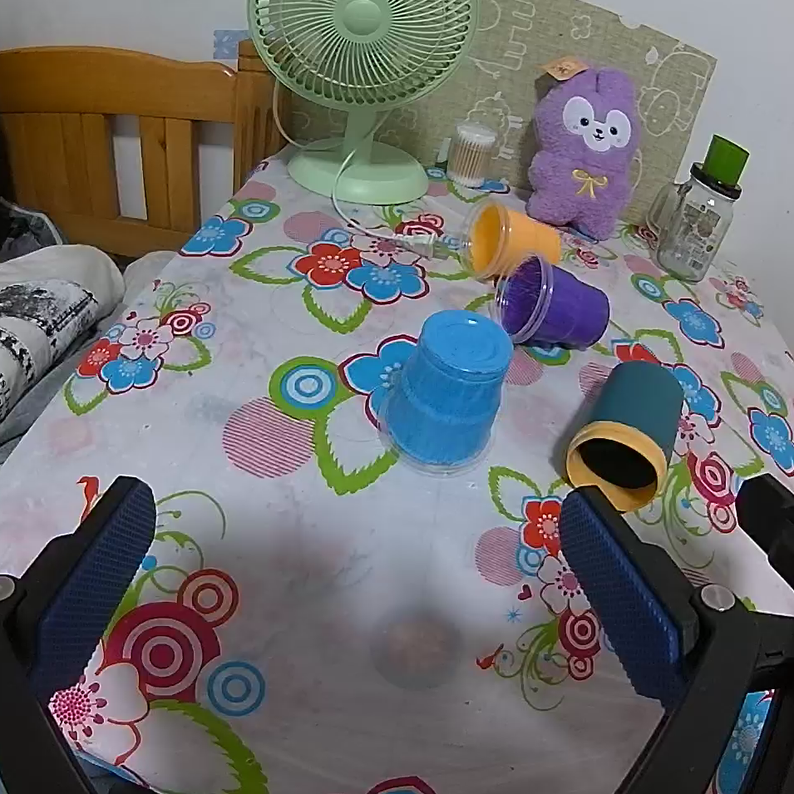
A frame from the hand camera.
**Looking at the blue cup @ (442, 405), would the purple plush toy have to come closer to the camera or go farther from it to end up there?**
closer

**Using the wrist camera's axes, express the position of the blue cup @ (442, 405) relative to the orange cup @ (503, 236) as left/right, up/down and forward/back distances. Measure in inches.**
3.2 inches to the left / 4.9 inches down / 6.0 inches back

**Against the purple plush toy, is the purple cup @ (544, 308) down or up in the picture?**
down

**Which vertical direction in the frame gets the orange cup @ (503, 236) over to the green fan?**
up

